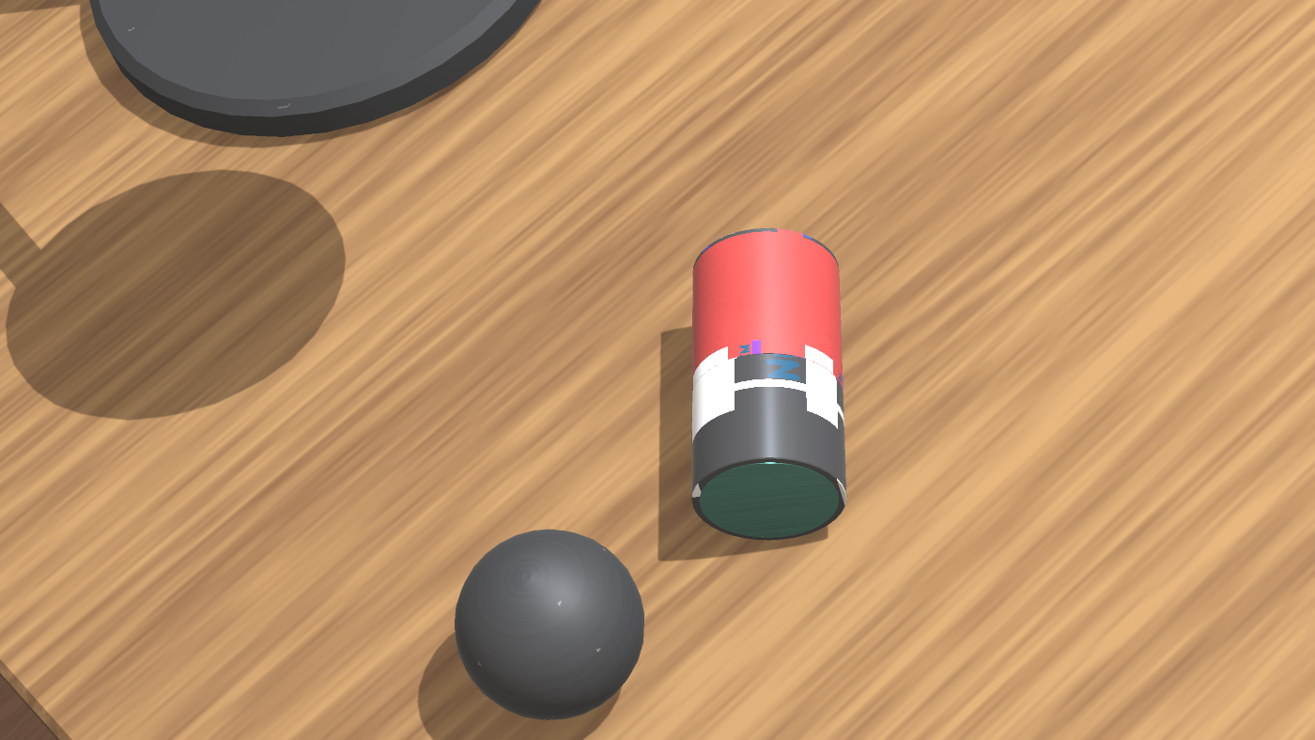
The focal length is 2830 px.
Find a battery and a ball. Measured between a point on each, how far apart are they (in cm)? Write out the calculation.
Battery: at (767, 386), depth ≈ 60.0 cm
Ball: at (549, 624), depth ≈ 57.3 cm
Difference across the image ≈ 6.6 cm
Depth difference = 60.0 - 57.3 = 2.7 cm
Distance = sqrt(difference across the image^2 + depth difference^2) = sqrt(6.6^2 + 2.7^2) = 7.1 cm
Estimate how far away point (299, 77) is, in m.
0.707
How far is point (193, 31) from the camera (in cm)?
72.4
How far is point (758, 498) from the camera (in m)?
0.602
